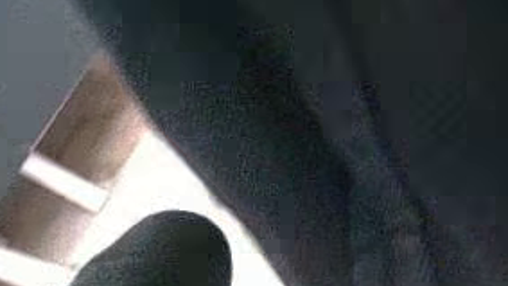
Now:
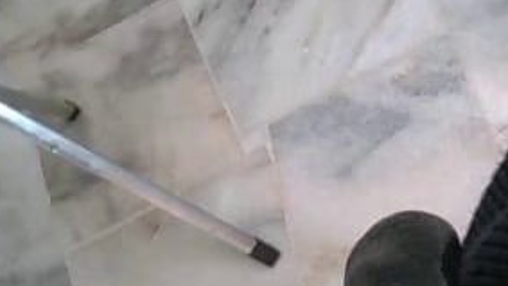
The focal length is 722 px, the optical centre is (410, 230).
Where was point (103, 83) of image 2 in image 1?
hidden
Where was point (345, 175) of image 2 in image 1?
out of view
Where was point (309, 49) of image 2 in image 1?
hidden
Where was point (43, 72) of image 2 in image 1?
hidden
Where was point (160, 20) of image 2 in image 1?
hidden
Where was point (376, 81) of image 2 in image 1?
hidden
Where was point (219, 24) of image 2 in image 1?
hidden
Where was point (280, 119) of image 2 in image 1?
out of view
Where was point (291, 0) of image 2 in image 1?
hidden
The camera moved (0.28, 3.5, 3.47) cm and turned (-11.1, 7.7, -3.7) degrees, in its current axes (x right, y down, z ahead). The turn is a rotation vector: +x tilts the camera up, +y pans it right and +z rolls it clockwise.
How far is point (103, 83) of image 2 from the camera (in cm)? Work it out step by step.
Match in image 1: hidden, so can't triangulate
Depth by eye ≈ 100.9 cm
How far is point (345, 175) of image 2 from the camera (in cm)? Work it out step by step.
Match in image 1: out of view, so can't triangulate
Depth by eye ≈ 82.5 cm
